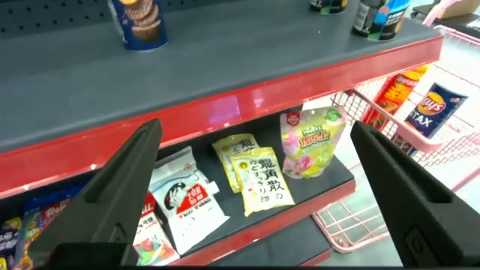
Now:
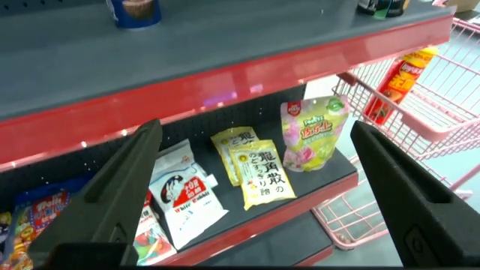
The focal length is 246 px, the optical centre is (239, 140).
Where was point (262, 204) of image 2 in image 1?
[262, 210]
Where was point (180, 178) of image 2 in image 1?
[183, 185]
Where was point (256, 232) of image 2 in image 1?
[257, 236]
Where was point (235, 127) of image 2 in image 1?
[235, 134]
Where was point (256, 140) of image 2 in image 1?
[257, 147]
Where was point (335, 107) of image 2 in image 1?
[333, 117]
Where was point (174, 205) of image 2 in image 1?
[177, 212]
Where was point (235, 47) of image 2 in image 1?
[237, 71]
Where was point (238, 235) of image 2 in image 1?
[240, 240]
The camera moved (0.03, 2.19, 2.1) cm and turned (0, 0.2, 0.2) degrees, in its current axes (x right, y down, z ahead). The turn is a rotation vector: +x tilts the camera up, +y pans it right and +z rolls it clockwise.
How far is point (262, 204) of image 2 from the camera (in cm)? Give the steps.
Same point in image 1: (262, 210)
Lens distortion: small
Without the rotation = (262, 210) rotated by (0, -0.2, -0.2) degrees = (261, 210)
Disparity in y = 210 - 204 = 6 px, too small to triangulate
Depth by eye: about 58.9 cm
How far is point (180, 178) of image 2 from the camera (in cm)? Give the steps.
Same point in image 1: (183, 185)
Lens distortion: small
Without the rotation = (183, 185) rotated by (0, -0.2, -0.2) degrees = (182, 185)
Disparity in y = 185 - 178 = 7 px, too small to triangulate
Depth by eye: about 58.3 cm
